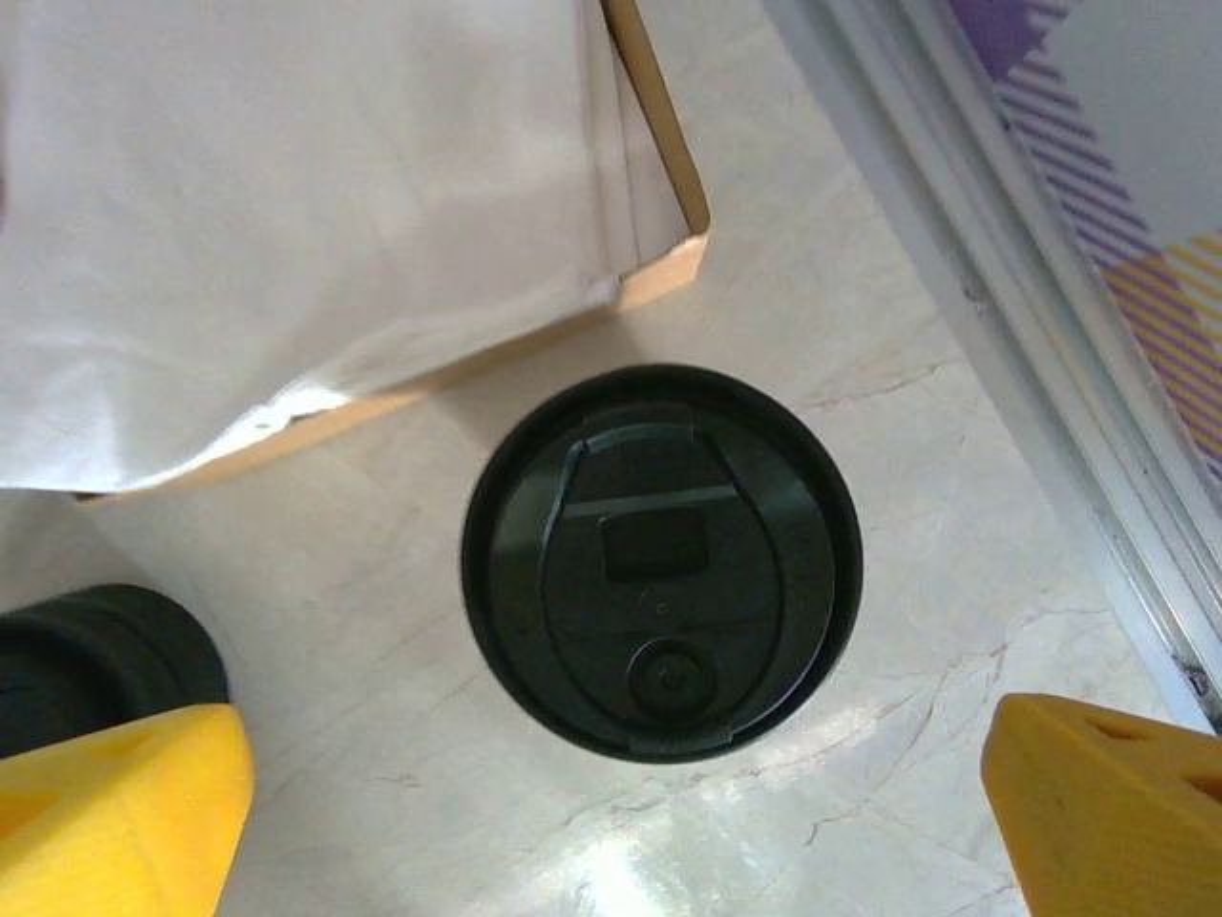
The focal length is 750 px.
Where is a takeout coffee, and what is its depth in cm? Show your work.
Position in the image: (659, 562)
Edge pixels: (520, 423), (801, 704)
Span in pixels = sqrt((801 - 520)**2 + (704 - 423)**2) = 397 px
Actual span ~ 8.4 cm
Depth = focal length * actual span / span in pixels = 750 * 8.4 / 397 = 15.9 cm
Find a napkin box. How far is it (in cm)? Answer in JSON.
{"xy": [289, 213], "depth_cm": 24.4}
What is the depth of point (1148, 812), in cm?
6.6
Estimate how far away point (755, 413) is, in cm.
15.8
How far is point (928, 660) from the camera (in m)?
0.27
